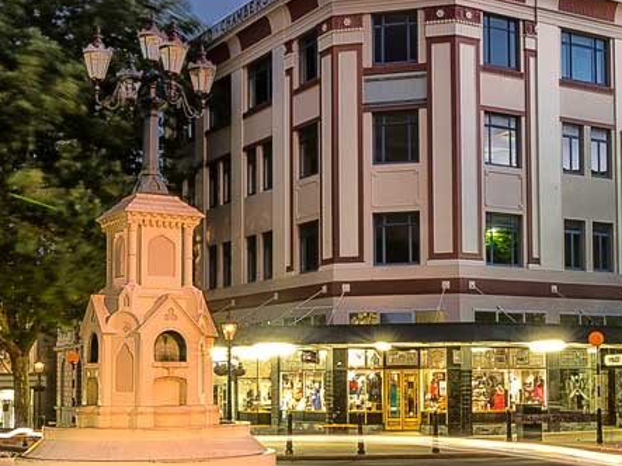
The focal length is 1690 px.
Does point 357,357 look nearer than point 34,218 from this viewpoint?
No

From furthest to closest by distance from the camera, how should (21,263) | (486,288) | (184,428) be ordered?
(486,288)
(21,263)
(184,428)

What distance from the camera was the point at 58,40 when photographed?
133ft

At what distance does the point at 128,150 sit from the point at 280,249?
7.86m

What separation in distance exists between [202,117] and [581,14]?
40.4ft

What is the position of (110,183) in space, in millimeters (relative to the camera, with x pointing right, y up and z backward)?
(-4520, 1128, -38615)

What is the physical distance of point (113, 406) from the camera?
68.1 ft

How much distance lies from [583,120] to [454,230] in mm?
5556

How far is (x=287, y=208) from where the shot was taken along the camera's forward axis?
47.4m

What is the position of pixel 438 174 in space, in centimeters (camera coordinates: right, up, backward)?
(334, 152, -4399)

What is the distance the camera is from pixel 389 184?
44.6 meters

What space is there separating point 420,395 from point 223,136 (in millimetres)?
11210

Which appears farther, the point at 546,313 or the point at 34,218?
the point at 546,313

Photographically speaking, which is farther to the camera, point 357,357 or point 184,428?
point 357,357

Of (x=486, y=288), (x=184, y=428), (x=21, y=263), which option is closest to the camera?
(x=184, y=428)

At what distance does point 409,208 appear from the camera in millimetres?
44366

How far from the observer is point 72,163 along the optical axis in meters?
38.0

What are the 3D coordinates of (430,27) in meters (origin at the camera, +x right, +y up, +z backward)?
(3.12, 5.35, -43.95)

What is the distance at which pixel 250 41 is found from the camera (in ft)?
165

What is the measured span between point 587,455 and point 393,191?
1511cm

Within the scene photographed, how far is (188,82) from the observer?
46.4 metres

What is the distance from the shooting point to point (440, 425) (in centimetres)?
4496

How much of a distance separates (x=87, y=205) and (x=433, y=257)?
10595 millimetres
